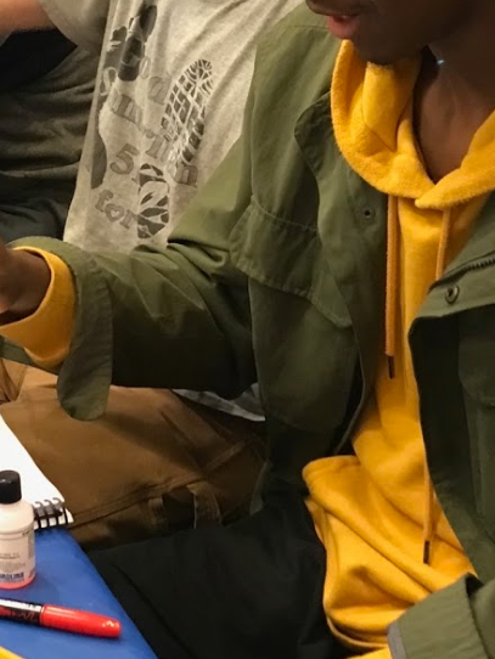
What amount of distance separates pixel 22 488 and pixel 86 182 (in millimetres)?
784

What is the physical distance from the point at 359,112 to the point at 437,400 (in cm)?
26

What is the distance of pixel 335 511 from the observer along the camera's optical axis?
1.12m

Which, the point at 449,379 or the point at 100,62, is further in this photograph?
the point at 100,62

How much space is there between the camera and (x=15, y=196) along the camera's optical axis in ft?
6.38

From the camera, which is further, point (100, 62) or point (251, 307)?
point (100, 62)

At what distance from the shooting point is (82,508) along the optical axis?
122 cm

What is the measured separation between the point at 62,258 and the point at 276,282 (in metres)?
0.21

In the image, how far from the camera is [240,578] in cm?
113

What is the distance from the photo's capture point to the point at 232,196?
1215 millimetres

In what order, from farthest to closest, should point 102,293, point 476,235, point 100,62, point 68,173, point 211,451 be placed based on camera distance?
point 68,173
point 100,62
point 211,451
point 102,293
point 476,235

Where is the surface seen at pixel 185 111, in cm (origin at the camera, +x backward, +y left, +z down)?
(-145, 8, -27)

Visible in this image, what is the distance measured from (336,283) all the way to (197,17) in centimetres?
54

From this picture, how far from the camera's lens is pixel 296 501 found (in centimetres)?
120

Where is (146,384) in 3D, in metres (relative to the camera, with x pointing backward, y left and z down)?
(-1.21, 0.10, 0.06)

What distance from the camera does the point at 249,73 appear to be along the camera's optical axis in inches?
55.1

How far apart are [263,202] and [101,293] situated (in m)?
0.18

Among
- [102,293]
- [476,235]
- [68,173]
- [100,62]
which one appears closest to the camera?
[476,235]

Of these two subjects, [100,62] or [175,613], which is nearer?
[175,613]

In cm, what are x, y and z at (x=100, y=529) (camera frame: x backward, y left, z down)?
(-123, 15, 21)

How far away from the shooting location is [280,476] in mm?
1231

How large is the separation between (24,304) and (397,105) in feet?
1.25

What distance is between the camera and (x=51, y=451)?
126 centimetres
